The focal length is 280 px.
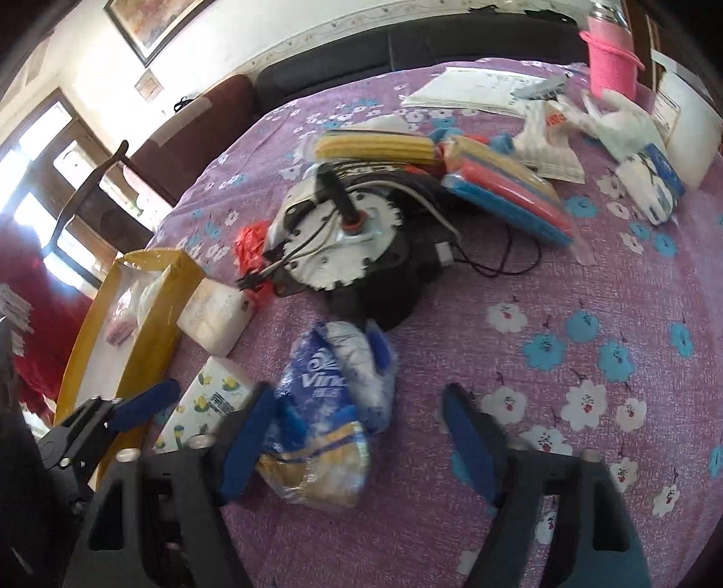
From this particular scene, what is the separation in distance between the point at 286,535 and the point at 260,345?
0.119 meters

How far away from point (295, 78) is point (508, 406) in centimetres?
164.1

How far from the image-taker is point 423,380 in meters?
0.128

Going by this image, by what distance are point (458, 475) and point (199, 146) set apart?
160.5cm

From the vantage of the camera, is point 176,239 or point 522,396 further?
point 176,239

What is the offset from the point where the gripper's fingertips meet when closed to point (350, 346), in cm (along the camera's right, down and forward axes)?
(-0.4, -2.1, -0.7)

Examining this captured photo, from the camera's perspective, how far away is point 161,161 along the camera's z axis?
0.918 metres

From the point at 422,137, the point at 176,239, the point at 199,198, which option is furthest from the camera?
the point at 199,198

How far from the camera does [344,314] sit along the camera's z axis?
0.132 m

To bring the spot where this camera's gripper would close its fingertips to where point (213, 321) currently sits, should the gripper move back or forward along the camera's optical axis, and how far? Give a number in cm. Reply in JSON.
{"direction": "forward", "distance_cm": 4.6}

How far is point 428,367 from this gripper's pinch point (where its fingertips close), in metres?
0.035

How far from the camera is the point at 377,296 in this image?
0.397ft

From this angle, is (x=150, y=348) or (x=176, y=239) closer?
(x=150, y=348)

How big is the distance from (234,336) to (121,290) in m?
0.293

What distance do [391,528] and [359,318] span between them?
0.334ft

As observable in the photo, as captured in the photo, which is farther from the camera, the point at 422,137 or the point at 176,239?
the point at 176,239

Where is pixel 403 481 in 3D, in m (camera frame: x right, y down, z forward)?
(0.021, 0.076, 0.107)

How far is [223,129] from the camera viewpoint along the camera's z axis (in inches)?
45.72

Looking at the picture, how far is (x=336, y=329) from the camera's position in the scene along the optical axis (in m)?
0.129

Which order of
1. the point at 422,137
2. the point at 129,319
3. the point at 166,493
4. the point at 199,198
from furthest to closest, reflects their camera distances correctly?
the point at 199,198 → the point at 129,319 → the point at 422,137 → the point at 166,493

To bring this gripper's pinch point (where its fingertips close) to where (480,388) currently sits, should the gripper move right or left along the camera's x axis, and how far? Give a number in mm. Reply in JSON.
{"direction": "right", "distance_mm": 56}

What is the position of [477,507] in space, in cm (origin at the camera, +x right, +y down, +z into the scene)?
(5.1, 8.4, 8.9)

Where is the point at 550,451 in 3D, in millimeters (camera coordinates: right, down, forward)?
(84, 61, 88)

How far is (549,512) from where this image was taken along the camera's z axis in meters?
0.073

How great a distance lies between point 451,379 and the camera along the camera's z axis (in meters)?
0.123

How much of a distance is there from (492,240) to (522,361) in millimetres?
76

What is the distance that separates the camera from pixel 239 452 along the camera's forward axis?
0.076 metres
